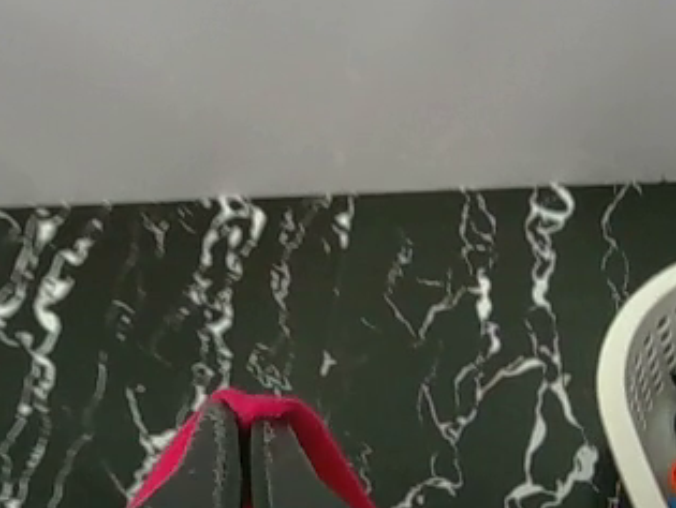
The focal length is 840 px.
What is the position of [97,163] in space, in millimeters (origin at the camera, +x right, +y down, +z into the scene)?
(-176, -66, 607)

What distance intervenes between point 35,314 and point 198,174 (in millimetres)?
159

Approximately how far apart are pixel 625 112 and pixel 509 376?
0.163 m

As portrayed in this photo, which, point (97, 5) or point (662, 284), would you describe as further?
point (97, 5)

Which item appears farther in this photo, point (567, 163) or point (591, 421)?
point (567, 163)

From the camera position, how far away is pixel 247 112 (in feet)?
1.770

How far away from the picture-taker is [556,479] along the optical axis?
0.452 m

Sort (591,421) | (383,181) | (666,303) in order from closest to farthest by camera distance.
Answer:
(666,303)
(591,421)
(383,181)

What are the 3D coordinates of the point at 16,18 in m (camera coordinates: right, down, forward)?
(-0.190, -0.139, 0.488)

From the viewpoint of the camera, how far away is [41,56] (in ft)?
1.690

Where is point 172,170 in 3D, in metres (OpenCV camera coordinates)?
(-0.120, -0.060, 0.603)

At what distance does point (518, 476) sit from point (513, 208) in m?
0.179

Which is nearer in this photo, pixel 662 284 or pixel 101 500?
pixel 662 284

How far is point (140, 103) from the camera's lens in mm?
543

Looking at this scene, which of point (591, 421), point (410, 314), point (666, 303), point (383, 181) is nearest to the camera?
point (666, 303)

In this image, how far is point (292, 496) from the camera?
0.099 m

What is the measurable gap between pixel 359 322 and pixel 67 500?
0.218 m

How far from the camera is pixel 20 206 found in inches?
26.38

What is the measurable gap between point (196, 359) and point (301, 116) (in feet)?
0.560

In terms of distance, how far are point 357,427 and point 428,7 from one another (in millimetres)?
237

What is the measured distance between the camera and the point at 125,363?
0.559m

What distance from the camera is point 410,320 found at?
1.729ft

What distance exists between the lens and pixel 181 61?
505 mm
